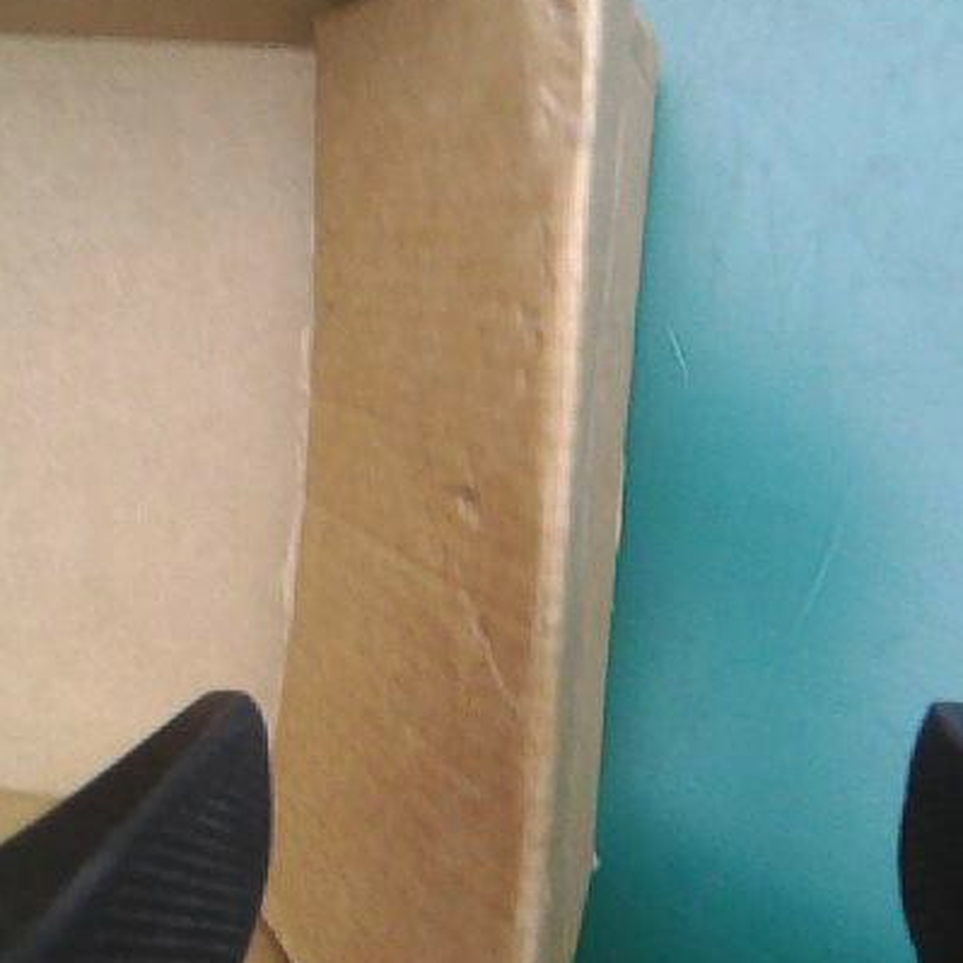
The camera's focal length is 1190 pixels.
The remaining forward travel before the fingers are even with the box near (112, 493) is 0.15 metres.
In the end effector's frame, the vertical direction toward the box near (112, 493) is down.
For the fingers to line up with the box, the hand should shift 0.11 metres to the left.
